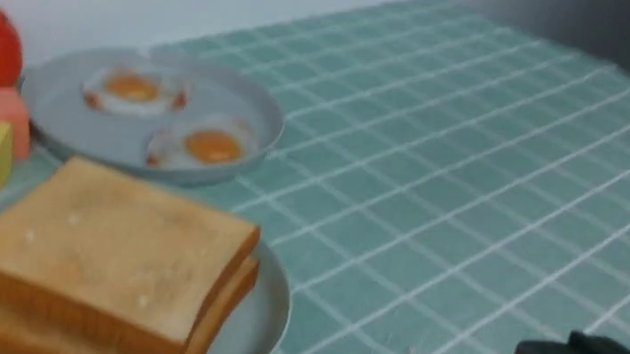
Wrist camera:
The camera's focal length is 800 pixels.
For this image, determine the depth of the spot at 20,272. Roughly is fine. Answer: Around 14 in.
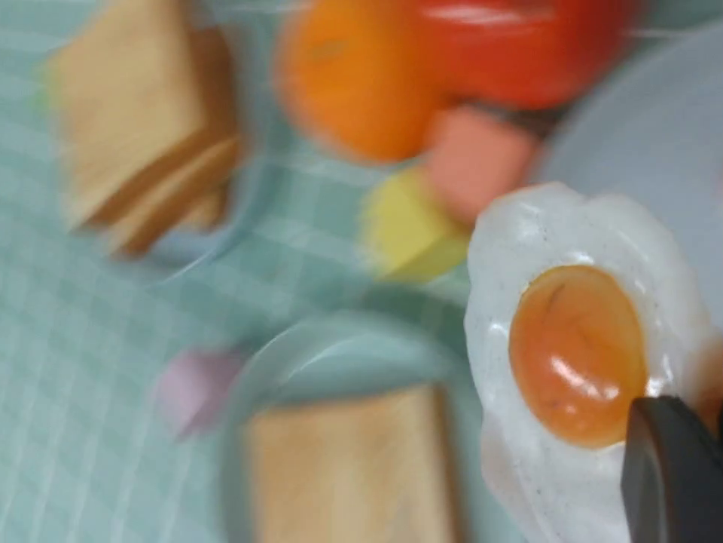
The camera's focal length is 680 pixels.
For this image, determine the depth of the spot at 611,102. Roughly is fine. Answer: Around 9 in.
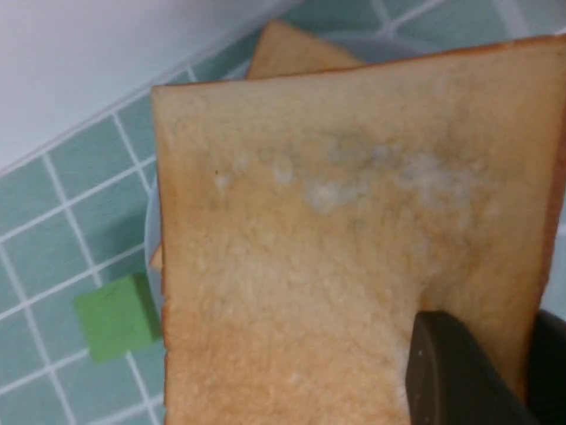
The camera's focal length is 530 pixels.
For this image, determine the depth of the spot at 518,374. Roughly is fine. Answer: Around 4 in.
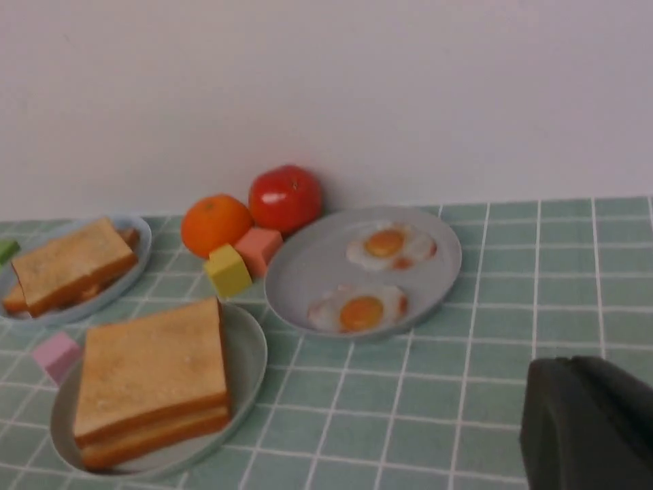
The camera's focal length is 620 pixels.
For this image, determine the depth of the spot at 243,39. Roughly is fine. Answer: Around 23 in.
